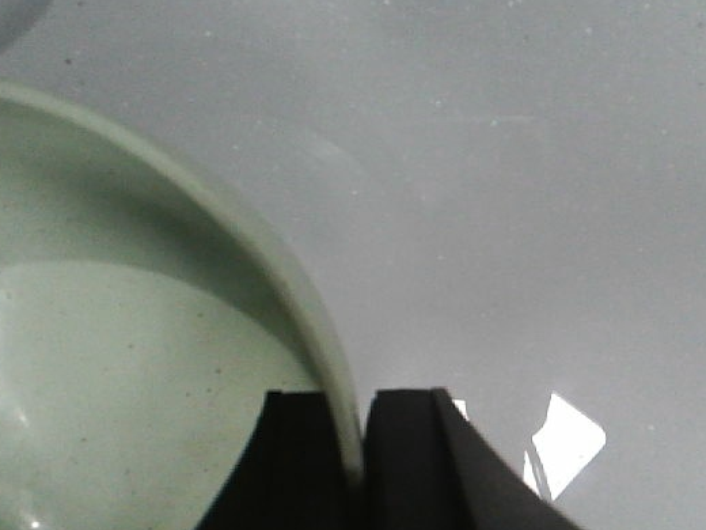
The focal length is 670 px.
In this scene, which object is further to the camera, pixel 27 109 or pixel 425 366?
pixel 425 366

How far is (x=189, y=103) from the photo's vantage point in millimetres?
164

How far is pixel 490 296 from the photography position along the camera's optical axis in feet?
0.527

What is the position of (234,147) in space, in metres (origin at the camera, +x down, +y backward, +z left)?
(-0.029, -0.164, 0.029)

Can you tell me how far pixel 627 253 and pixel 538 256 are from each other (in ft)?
0.064

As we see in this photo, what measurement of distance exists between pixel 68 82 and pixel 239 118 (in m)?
0.046

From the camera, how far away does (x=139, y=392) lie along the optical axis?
6.01 inches

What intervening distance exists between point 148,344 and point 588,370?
10.3cm

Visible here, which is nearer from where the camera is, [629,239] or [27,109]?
[27,109]

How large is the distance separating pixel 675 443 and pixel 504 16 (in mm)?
106

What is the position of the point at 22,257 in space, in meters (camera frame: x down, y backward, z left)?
(-0.002, -0.148, 0.073)

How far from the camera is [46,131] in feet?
0.435

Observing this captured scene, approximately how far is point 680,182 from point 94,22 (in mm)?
143

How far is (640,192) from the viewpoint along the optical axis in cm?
15.2

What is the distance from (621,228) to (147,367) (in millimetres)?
112

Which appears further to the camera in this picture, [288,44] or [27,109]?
[288,44]

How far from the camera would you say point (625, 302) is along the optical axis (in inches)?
6.13

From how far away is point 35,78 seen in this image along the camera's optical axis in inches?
6.69

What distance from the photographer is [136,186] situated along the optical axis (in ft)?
0.462

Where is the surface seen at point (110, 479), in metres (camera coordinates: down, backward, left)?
(0.048, -0.151, 0.055)

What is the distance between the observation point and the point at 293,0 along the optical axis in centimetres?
15.7
